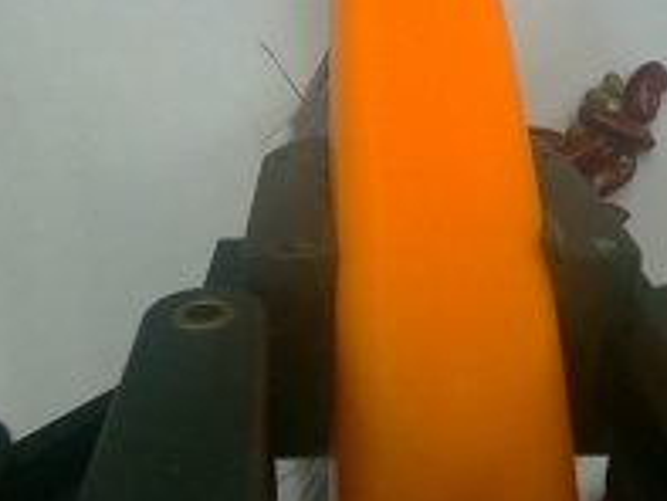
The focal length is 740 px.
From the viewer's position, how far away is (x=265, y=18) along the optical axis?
7.08 inches

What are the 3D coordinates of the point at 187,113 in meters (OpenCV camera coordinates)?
(-0.034, -0.032, 0.170)

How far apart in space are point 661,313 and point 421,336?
2.3cm

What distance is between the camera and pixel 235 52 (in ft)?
0.578

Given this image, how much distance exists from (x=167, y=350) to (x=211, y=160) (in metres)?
0.101

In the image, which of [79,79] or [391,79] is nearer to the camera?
[391,79]

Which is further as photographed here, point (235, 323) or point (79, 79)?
point (79, 79)

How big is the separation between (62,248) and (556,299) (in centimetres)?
11.7

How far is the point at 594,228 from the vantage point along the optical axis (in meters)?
0.078

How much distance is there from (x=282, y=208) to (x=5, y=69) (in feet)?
0.430

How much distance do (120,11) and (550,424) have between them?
6.30 inches

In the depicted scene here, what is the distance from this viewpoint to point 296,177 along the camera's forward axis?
0.094m

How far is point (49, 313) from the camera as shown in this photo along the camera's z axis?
6.03 inches

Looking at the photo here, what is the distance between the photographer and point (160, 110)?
0.172 meters

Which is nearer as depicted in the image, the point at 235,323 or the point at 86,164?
the point at 235,323

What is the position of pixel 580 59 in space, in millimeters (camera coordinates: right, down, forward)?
(56, -43, 162)

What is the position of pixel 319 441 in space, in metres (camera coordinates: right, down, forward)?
(-0.001, 0.020, 0.079)

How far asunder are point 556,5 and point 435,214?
116mm

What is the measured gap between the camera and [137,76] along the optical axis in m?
0.177

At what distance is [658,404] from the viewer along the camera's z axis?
0.215 feet

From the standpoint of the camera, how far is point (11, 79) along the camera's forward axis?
18.2 centimetres
